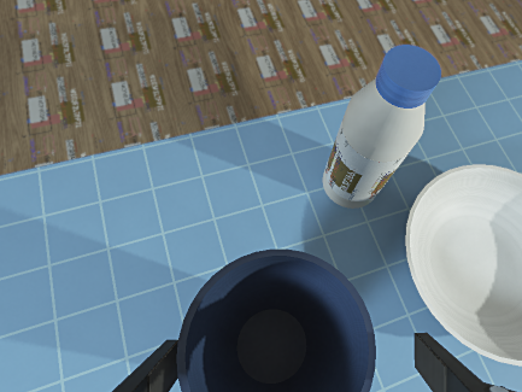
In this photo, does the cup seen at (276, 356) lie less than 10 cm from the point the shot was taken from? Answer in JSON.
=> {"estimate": false}
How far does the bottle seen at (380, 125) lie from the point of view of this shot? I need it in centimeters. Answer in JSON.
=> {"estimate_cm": 18.3}
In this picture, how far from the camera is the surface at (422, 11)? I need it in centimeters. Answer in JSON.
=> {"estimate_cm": 125.6}
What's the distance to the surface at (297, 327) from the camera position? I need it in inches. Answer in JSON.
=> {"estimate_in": 9.1}
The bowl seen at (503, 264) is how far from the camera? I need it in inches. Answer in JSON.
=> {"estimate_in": 9.7}
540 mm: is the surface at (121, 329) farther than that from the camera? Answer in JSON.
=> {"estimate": false}
